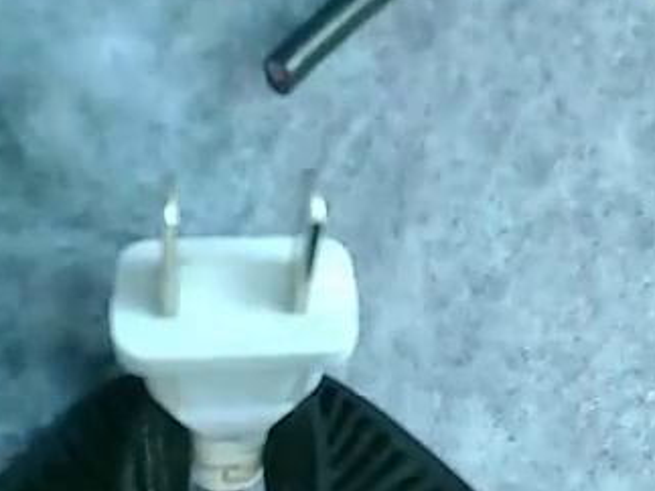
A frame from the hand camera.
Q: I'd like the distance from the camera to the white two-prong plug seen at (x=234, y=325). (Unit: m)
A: 0.099
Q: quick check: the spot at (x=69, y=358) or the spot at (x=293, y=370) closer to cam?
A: spot at (x=293, y=370)
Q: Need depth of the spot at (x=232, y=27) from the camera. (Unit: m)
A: 0.126
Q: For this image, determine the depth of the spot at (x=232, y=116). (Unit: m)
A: 0.132
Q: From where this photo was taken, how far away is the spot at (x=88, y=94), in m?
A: 0.120
